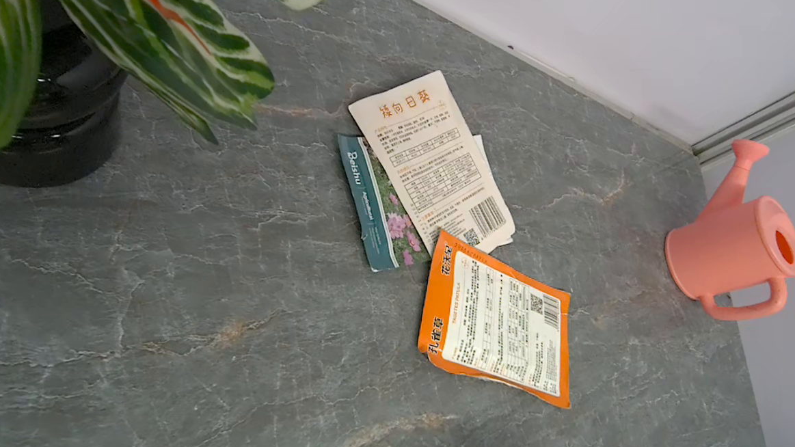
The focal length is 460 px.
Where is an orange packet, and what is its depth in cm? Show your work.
Pixel: (495, 318)
Edge pixels: (486, 378), (519, 273)
Size in pixels = sqrt((519 - 486)^2 + (378 - 273)^2) = 110 px
Physical size: about 10.6 cm
Depth = focal length * physical size / size in pixels = 460 * 10.6 / 110 = 44.3 cm
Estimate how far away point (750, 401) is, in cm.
62.6
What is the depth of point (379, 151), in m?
0.409
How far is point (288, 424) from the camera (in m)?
0.310
